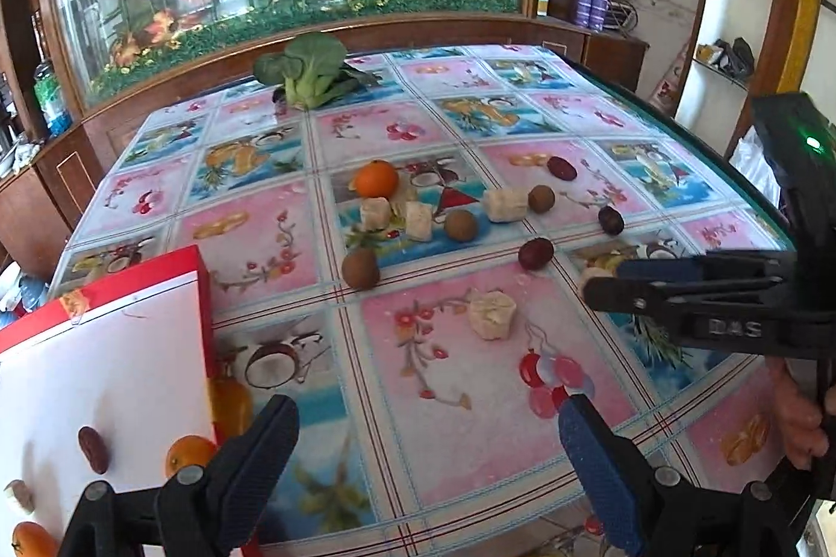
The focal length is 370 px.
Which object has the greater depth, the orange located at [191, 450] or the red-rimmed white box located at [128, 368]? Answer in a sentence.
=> Of the orange located at [191, 450] and the red-rimmed white box located at [128, 368], the more remote from the camera is the red-rimmed white box.
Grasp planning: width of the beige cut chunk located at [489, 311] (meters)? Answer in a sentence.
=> From the image, the width of the beige cut chunk located at [489, 311] is estimated at 0.024 m.
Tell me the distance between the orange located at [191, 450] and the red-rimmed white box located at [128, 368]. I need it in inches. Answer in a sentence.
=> The actual distance between the orange located at [191, 450] and the red-rimmed white box located at [128, 368] is close to 4.0 in.
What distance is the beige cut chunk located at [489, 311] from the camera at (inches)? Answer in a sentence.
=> Seen from the camera, the beige cut chunk located at [489, 311] lies at a depth of 7.8 in.
